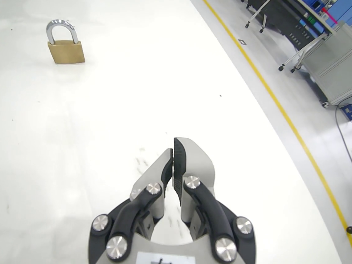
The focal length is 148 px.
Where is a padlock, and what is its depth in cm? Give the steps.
Pixel: (66, 47)
Opposite edges: (58, 19), (69, 63)
Apparent span = sqrt((69 - 58)^2 + (63 - 19)^2) = 45 px
Real span: about 6.1 cm
Distance = focal length * real span / apparent span = 148 * 6.1 / 45 = 20.1 cm
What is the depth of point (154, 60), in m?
0.279
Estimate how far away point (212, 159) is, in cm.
22.7
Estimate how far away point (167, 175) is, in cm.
10.7
